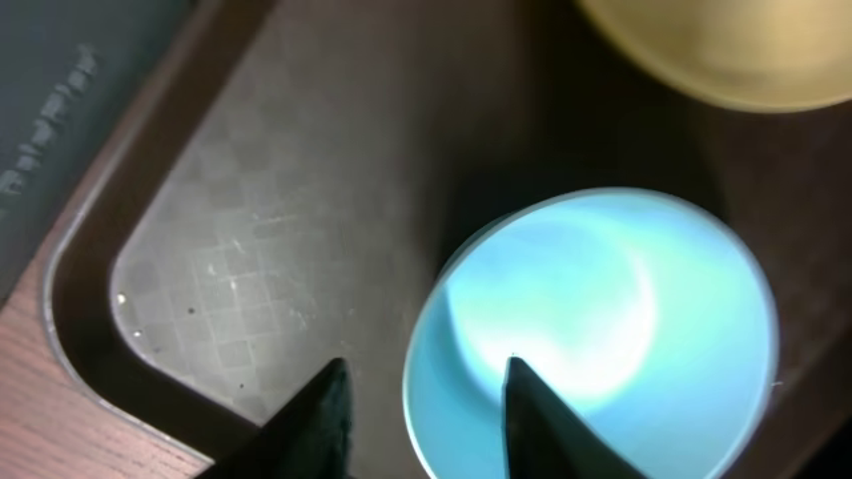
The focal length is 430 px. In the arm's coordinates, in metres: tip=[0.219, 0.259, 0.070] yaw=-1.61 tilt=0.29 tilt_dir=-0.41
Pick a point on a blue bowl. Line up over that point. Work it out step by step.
Blue bowl: at (605, 286)
Spot straight below the gripper: (401, 296)
Offset right in the image ≈ 0.072 m
Offset up in the image ≈ 0.008 m
Image right, in the arm's axes = (cos(yaw), sin(yaw)) = (cos(-1.61), sin(-1.61)) = (-0.039, -0.999)
Image up, in the arm's axes = (-sin(yaw), cos(yaw)) = (0.999, -0.039)
Move = offset right × image right + offset up × image up = 0.072 × (-0.039, -0.999) + 0.008 × (0.999, -0.039) = (0.005, -0.072) m
Target = tip + move = (0.219, 0.259) + (0.005, -0.072) = (0.224, 0.187) m
Length of the move = √(0.005² + (-0.072)²) = 0.072 m
Lined up before the move (within 0.02 m)? 0.072 ≥ 0.02, so no
